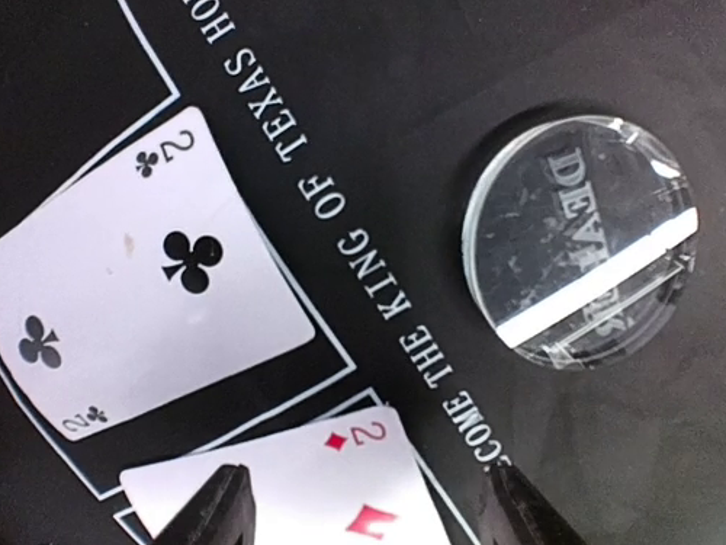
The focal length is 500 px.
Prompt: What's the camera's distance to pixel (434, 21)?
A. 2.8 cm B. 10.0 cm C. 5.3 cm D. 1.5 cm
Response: B

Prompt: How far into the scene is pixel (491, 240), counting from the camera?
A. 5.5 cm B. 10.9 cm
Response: B

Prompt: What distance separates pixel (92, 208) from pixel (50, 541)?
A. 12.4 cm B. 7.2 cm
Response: A

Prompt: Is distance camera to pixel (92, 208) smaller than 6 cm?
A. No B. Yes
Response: A

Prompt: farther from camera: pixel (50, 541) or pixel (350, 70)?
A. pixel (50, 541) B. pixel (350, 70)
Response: A

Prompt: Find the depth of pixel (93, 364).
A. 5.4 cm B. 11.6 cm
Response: B

